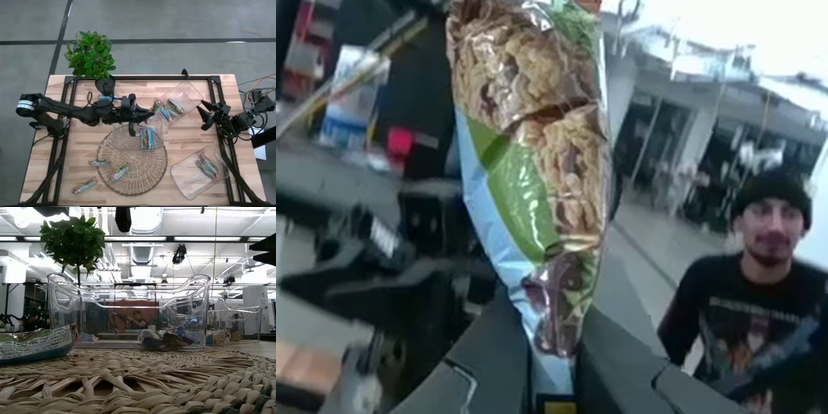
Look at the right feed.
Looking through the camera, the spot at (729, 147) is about 446 centimetres away.
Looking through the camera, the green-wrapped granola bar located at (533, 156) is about 9 centimetres away.
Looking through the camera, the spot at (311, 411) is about 56 centimetres away.
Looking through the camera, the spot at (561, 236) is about 9 centimetres away.
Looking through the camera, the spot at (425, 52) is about 109 centimetres away.
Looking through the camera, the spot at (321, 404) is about 56 centimetres away.
